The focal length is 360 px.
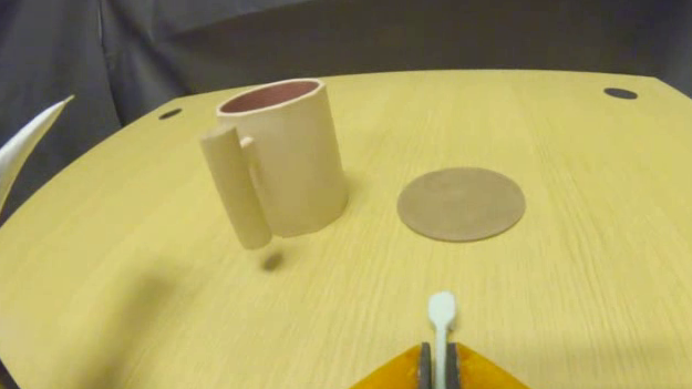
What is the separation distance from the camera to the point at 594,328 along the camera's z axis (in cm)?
13.4

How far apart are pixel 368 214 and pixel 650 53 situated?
0.599m

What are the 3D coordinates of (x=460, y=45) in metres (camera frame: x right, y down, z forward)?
(0.190, -0.305, 0.570)

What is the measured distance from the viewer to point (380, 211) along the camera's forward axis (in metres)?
0.266

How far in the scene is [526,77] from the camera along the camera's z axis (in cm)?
51.6

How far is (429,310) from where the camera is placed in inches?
6.58

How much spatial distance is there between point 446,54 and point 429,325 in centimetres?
57.6

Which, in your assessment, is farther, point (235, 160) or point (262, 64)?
point (262, 64)

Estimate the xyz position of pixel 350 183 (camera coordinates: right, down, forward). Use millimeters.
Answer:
(4, -11, 313)

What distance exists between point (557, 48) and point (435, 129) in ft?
1.136

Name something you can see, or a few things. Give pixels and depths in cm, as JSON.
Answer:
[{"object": "white toothbrush", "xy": [439, 318], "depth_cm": 15.9}, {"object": "cup", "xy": [280, 156], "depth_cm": 21.9}, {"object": "coaster", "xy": [461, 202], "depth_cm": 25.3}, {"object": "wooden desk", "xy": [673, 247], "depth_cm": 15.5}]

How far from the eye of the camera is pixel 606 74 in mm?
486

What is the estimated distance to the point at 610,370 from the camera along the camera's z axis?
110 millimetres

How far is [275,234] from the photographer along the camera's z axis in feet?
0.854

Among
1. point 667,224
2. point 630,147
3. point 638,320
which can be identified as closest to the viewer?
point 638,320

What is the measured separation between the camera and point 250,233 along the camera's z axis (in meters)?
0.199

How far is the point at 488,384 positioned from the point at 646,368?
0.086 metres

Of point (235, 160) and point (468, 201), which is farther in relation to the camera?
point (468, 201)
